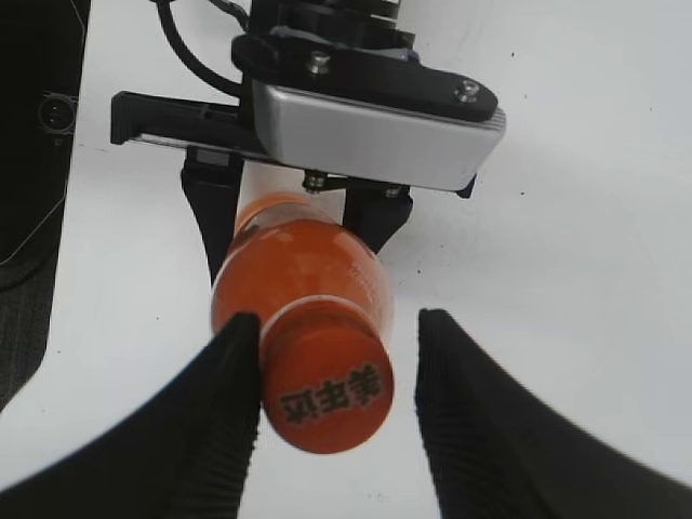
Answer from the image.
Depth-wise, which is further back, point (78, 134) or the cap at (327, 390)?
Point (78, 134).
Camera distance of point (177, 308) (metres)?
0.333 m.
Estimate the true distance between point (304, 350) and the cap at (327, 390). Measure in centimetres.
1.0 cm.
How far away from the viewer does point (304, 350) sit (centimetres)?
11.0 cm.
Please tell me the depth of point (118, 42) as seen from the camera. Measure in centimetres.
31.5 cm.
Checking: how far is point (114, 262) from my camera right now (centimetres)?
32.2 cm.
